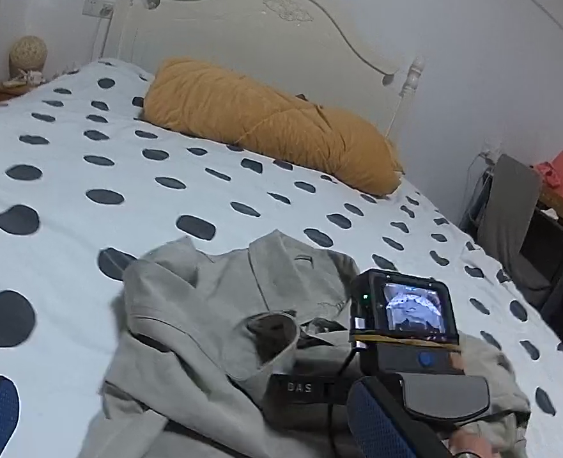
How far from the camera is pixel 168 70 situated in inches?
43.55

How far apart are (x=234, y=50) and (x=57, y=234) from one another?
4.829 feet

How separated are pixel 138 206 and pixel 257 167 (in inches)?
18.28

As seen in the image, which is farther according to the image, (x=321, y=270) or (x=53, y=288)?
(x=321, y=270)

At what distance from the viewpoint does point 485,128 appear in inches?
79.54

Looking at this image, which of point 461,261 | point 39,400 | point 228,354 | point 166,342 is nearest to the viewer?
point 39,400

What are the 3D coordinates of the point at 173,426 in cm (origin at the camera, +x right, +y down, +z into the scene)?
(-6.8, 13.4, 23.7)

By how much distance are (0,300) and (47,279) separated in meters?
0.058

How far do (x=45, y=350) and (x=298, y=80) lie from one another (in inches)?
66.65

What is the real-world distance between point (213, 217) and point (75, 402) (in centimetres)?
40.1

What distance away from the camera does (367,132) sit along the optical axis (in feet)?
4.070

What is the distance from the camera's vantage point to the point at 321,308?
1.483 ft

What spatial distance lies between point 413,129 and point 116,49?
4.901 ft

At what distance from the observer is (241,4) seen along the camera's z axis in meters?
1.552

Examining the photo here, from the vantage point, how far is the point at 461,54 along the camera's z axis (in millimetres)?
1821

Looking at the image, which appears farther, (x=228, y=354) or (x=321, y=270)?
(x=321, y=270)

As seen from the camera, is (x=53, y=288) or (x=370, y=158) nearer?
(x=53, y=288)

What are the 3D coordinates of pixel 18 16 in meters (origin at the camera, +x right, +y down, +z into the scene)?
(-1.115, -1.028, 1.331)

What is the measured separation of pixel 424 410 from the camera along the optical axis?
216 millimetres

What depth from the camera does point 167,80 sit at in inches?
42.25

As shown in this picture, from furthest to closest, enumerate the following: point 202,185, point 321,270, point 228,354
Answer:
point 202,185 > point 321,270 > point 228,354

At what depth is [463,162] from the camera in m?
2.093

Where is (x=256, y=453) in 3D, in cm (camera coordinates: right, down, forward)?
(-1.0, 15.4, 24.3)
